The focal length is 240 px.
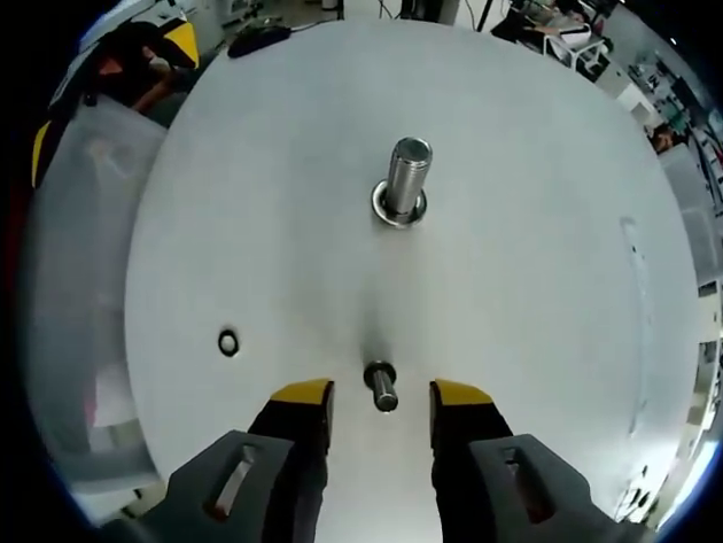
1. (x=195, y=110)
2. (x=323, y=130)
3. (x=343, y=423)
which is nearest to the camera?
(x=343, y=423)

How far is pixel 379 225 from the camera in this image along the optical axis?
0.16 m

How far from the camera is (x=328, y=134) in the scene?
182 millimetres

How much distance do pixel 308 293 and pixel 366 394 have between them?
2.90 inches

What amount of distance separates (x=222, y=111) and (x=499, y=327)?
13.59 inches

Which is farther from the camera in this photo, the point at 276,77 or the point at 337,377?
the point at 276,77

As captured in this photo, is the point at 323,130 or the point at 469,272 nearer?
the point at 469,272

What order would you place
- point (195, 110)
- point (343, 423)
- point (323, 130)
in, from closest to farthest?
1. point (343, 423)
2. point (323, 130)
3. point (195, 110)

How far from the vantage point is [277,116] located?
0.630 ft

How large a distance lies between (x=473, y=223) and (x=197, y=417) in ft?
0.85

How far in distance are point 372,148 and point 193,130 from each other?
219 mm

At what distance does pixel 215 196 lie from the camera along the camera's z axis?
172 mm

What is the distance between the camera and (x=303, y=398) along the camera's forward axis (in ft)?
0.28

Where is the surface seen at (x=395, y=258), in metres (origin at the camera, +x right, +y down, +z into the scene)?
(0.022, -0.008, 0.156)

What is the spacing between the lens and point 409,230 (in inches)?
6.31

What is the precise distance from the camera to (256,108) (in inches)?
7.79

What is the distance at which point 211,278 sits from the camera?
6.15 inches

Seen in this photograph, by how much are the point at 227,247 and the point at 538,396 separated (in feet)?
0.86

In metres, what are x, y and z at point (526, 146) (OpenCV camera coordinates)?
(0.165, -0.129, 0.181)

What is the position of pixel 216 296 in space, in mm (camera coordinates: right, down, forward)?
(-105, 18, 153)

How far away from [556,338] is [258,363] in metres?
0.22

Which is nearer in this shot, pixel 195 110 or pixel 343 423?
pixel 343 423

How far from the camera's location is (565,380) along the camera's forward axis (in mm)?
131
